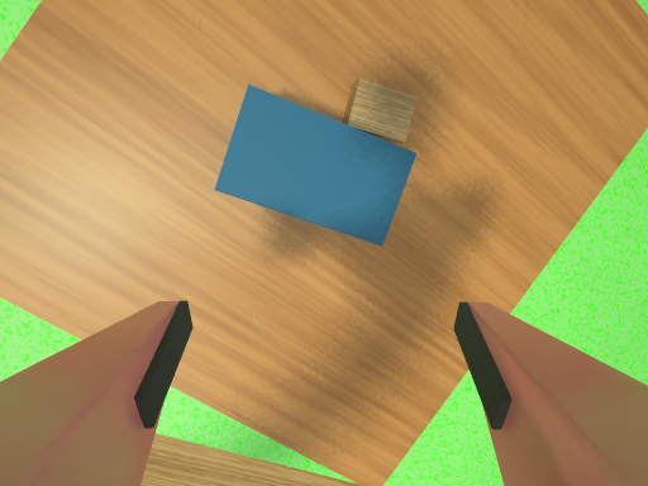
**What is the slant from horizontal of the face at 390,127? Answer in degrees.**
0°.

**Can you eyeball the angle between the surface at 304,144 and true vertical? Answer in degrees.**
90°.

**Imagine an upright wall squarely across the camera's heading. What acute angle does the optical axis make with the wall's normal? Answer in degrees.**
74°.

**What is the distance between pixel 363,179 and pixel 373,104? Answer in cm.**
6.6 cm.

